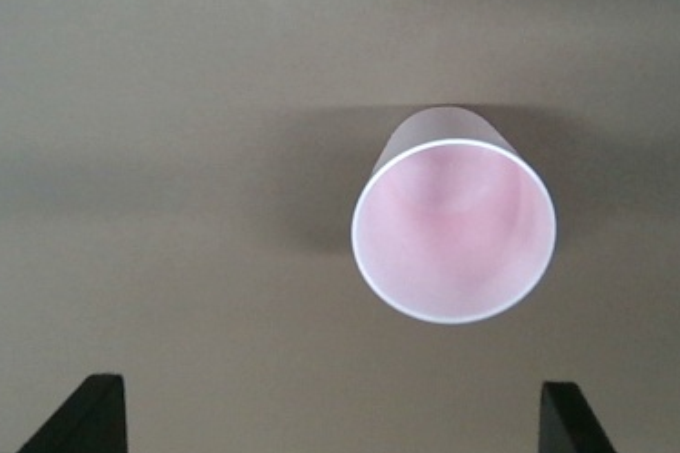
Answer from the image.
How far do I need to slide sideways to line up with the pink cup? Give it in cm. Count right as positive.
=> 4.8
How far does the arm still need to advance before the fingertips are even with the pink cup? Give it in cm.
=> 18.7
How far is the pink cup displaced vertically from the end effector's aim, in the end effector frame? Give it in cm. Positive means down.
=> -1.6
